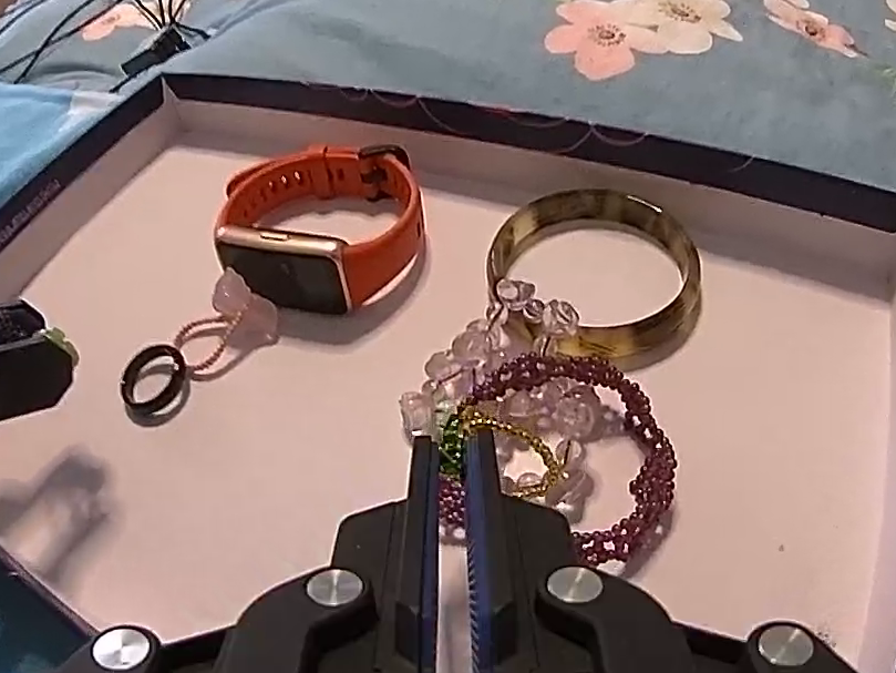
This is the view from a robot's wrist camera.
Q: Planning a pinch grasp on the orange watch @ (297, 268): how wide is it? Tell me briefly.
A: The orange watch @ (297, 268): about 6.2 cm.
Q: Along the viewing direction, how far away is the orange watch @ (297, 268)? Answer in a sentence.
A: The orange watch @ (297, 268) sits about 18.9 cm away.
